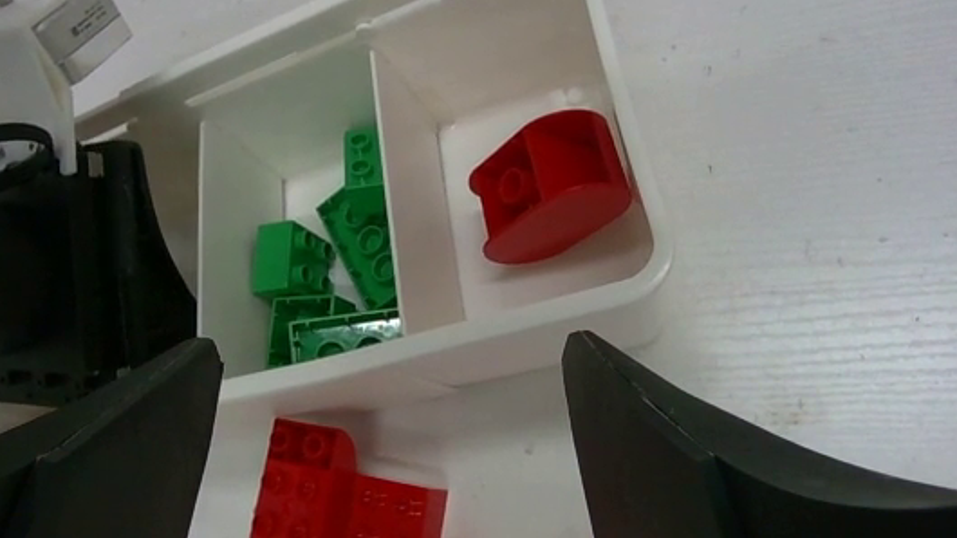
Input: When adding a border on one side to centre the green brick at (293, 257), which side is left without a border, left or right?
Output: Right.
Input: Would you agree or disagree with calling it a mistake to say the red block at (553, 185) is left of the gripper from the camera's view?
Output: Agree.
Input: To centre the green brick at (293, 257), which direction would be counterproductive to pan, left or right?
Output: Right.
